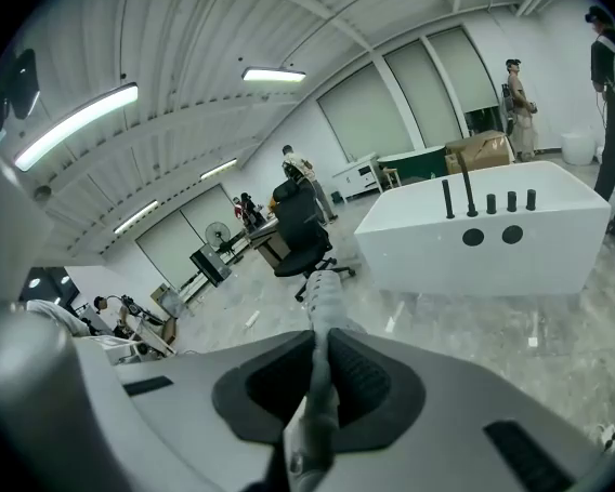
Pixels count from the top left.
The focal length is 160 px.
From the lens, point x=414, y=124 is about 2.38 meters away.
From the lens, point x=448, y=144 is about 1.93 meters away.
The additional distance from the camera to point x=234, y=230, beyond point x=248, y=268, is 1.97 meters.
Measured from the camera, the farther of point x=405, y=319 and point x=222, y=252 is point x=222, y=252.
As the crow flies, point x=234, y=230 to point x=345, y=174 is 4.33 meters.
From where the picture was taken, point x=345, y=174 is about 3.44 meters away.
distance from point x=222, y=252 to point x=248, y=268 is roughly 1.97 meters
